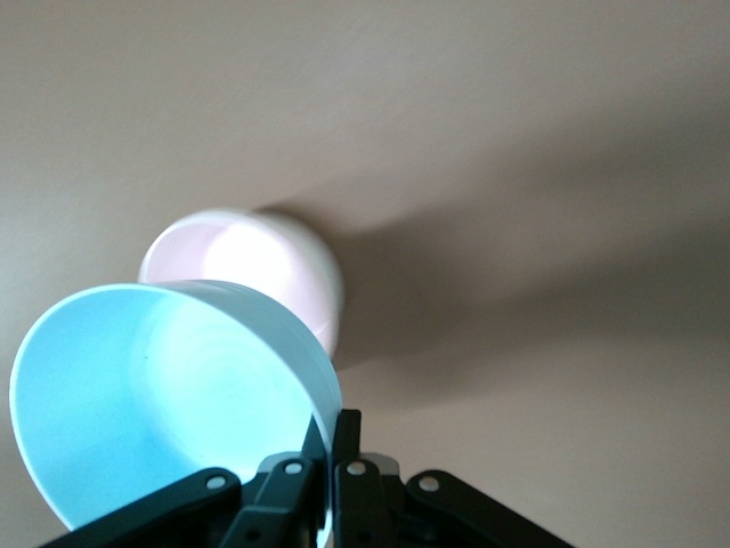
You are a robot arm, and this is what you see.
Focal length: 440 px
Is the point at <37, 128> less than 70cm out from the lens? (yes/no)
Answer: Yes.
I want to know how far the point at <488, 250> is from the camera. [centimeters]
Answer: Roughly 24.5cm.
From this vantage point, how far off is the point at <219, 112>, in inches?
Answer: Roughly 10.4in.
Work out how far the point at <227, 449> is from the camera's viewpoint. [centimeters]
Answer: Roughly 19.0cm.
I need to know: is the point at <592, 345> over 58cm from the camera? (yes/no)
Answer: No.
